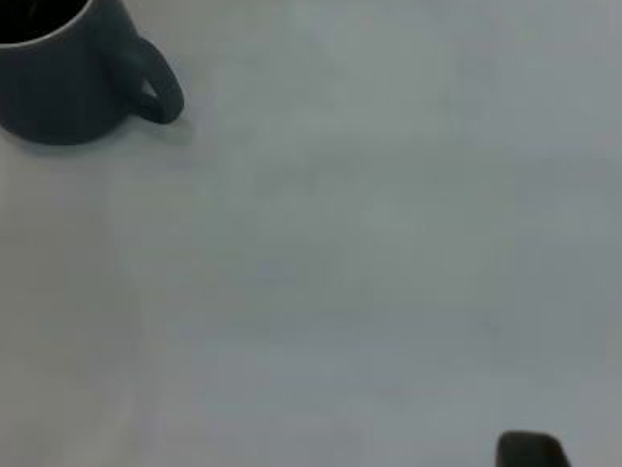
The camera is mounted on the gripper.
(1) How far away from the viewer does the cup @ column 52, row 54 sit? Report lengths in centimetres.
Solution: Approximately 50.7 centimetres.
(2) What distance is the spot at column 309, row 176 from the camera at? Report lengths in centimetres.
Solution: It's about 55.2 centimetres away.
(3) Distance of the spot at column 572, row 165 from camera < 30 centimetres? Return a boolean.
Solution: false
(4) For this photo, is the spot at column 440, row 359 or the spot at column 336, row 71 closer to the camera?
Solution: The spot at column 440, row 359 is in front.
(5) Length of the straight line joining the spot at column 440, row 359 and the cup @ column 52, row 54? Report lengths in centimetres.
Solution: They're about 25.0 centimetres apart.
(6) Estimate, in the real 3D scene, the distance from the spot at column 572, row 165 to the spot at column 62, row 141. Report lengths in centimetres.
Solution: Somewhere around 28.8 centimetres.
